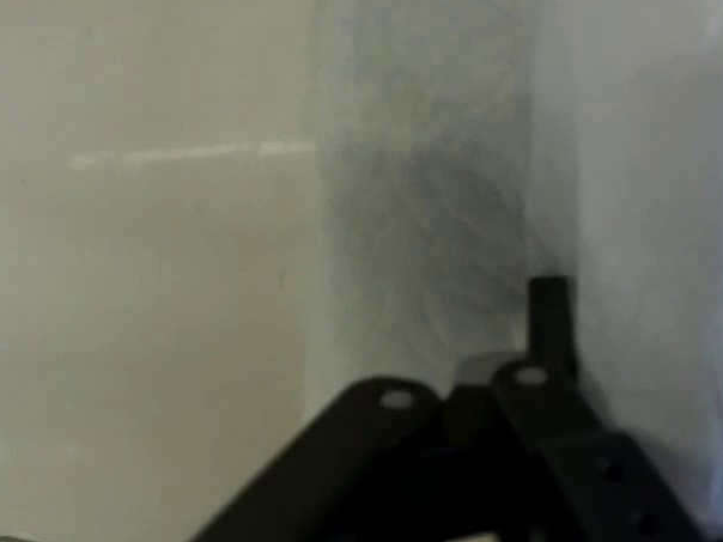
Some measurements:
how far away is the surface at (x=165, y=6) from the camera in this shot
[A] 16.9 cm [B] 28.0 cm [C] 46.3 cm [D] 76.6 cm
A
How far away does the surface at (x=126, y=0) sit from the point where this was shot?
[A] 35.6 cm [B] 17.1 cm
B
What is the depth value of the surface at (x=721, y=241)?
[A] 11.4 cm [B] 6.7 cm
A
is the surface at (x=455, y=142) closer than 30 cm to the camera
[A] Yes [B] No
A
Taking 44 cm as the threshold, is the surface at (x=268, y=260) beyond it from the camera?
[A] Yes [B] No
B
